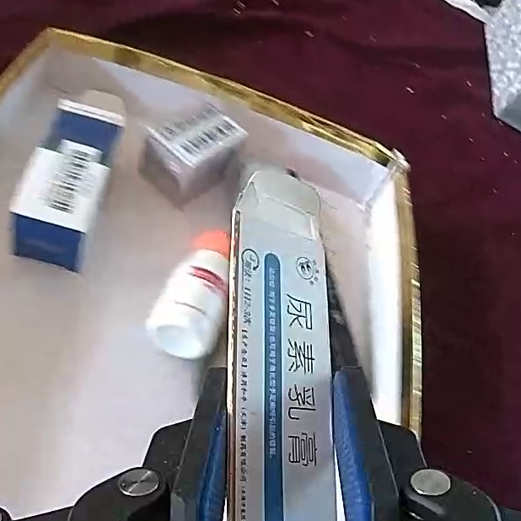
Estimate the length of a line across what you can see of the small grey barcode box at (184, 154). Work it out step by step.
Physical span ≈ 5.2 cm
Opposite edges: (157, 186), (222, 111)
Span in the image = √((222 - 157)² + (186 - 111)²) = 99 px
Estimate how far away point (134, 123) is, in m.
0.28
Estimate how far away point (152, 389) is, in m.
0.21
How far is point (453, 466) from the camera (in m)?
0.24
